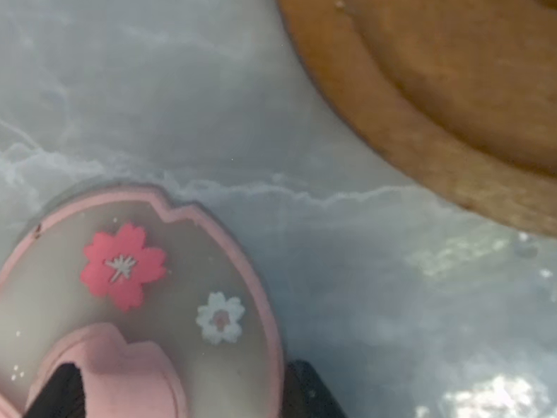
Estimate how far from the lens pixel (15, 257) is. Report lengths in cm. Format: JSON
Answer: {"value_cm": 10.2}
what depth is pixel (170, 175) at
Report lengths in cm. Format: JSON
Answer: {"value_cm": 9.8}
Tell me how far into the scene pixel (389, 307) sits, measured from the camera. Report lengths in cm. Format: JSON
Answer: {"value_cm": 10.4}
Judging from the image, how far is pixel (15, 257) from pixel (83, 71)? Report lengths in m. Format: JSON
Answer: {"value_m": 0.043}
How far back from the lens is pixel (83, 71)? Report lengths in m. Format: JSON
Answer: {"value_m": 0.094}
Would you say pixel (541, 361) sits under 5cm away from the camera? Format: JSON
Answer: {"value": false}
